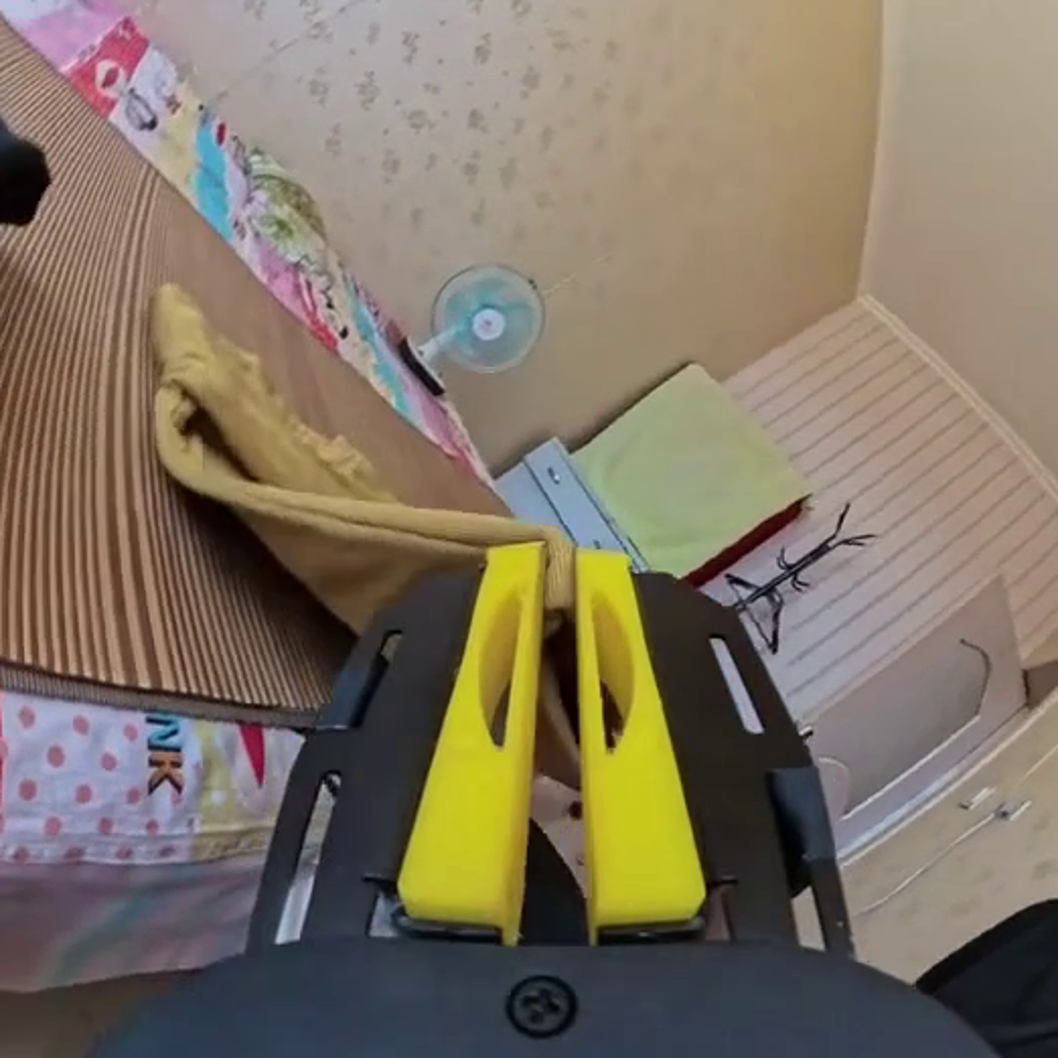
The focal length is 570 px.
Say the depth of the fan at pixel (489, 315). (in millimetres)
1637 mm.

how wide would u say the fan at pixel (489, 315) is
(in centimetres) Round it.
34 cm.

